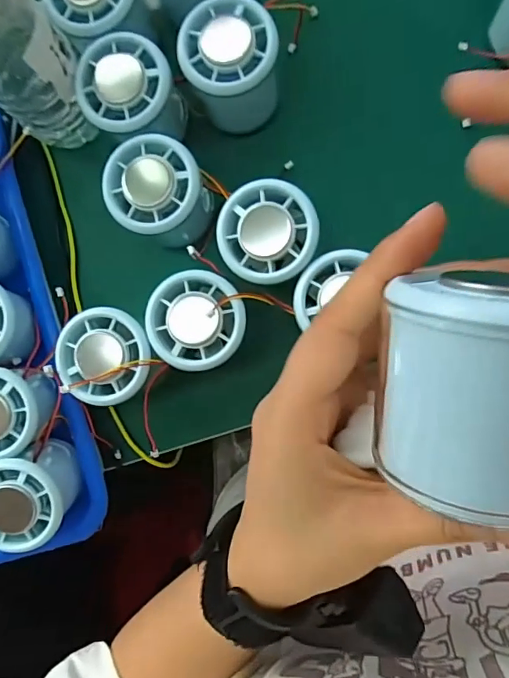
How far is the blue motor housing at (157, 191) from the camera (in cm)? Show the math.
Edges: (162, 134), (162, 245)
True size ≈ 7.1 cm
Size in the image = 245 - 134 = 111 px
Focal length ≈ 480 px
Depth = focal length * true size / size in the image = 480 * 7.1 / 111 = 30.7 cm
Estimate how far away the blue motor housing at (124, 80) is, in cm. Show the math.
Edges: (76, 96), (182, 96)
True size ≈ 6.7 cm
Size in the image = 182 - 76 = 106 px
Depth = focal length * true size / size in the image = 480 * 6.7 / 106 = 30.3 cm
